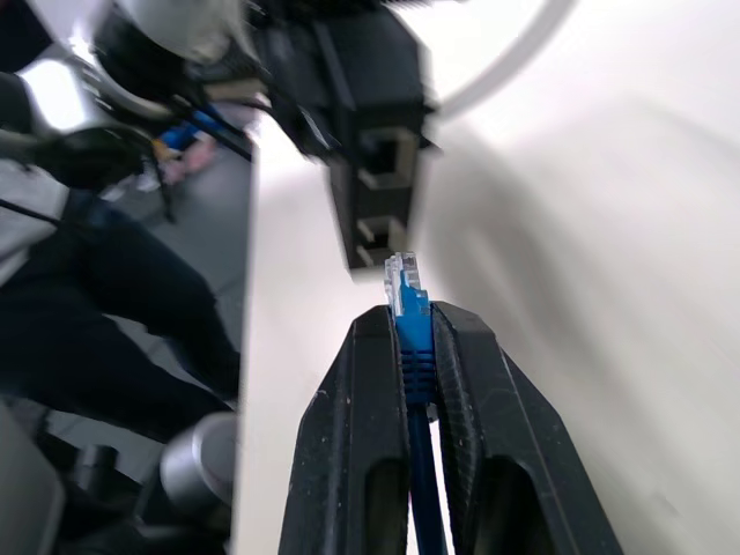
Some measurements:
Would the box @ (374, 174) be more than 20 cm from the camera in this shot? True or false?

false

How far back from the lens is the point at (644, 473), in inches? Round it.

6 in

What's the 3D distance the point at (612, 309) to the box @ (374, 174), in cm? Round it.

13 cm

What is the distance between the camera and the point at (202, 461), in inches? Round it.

15 in

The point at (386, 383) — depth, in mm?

68 mm

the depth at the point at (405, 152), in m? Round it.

0.11 m

